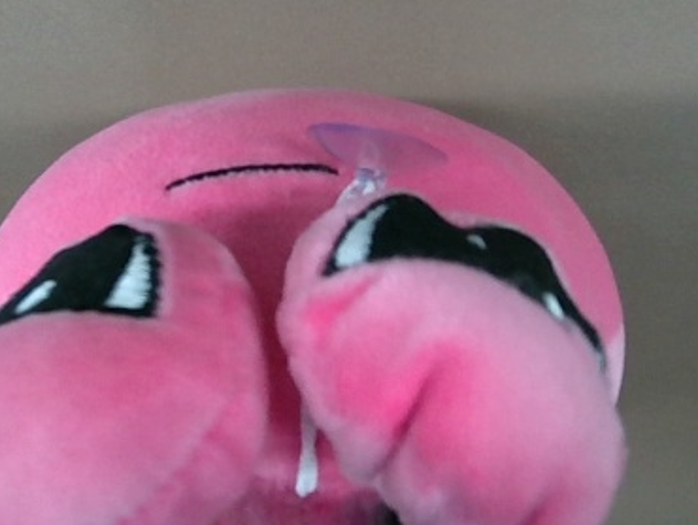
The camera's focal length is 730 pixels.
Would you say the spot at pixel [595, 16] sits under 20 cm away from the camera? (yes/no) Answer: No.
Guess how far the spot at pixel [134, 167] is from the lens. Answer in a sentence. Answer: That's 16.0 cm.
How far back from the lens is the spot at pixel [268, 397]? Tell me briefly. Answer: 12.8 cm from the camera.
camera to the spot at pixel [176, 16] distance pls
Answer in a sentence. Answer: The camera is 24.0 cm from the spot at pixel [176, 16].
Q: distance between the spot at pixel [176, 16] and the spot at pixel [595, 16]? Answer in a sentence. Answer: It comes to 14.3 cm.
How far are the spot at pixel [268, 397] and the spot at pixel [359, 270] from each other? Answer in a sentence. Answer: That's roughly 3.5 cm.
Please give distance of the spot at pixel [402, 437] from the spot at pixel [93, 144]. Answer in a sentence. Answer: I'd say 11.5 cm.
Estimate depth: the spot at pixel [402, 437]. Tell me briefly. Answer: 9.8 cm from the camera.
